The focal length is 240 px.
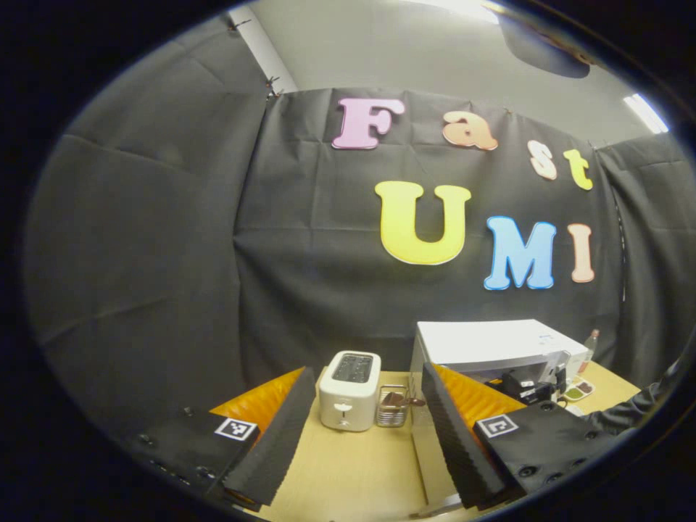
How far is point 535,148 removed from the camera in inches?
27.67

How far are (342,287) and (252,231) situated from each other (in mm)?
383

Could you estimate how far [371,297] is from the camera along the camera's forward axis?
0.75 m

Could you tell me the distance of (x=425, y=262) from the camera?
2.449 feet

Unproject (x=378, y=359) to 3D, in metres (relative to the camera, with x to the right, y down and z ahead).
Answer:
(0.078, 0.298, 0.560)

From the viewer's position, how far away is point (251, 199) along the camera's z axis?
30.04 inches

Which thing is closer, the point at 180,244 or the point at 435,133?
the point at 180,244

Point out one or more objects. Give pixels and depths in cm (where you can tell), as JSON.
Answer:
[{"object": "pale wooden table", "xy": [349, 472]}, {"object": "white toaster", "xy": [349, 389], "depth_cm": 41.8}]

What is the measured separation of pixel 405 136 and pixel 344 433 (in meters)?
1.13

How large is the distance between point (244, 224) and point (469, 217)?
31.87 inches

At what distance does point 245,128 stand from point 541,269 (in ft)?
4.37

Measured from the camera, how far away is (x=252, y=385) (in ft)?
2.50

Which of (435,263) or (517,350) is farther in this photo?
(435,263)

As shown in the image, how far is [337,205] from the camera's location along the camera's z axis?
0.78m

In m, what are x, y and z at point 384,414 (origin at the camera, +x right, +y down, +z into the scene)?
(0.082, 0.423, 0.444)

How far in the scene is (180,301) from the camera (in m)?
0.51

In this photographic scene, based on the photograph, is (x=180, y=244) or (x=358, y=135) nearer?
(x=180, y=244)

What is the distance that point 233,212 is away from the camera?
0.72m
